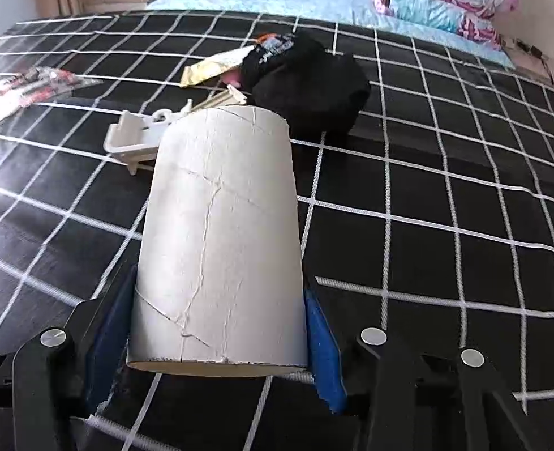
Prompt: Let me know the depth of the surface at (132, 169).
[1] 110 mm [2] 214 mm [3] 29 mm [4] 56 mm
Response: [2]

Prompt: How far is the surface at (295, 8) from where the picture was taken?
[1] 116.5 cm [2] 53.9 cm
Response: [1]

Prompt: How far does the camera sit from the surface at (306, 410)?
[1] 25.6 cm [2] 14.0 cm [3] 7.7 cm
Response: [2]

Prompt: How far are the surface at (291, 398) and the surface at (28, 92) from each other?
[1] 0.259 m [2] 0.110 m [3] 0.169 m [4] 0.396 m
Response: [3]

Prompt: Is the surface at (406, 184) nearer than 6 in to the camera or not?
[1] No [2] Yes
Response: [1]

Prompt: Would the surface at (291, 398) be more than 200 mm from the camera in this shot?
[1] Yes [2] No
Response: [2]

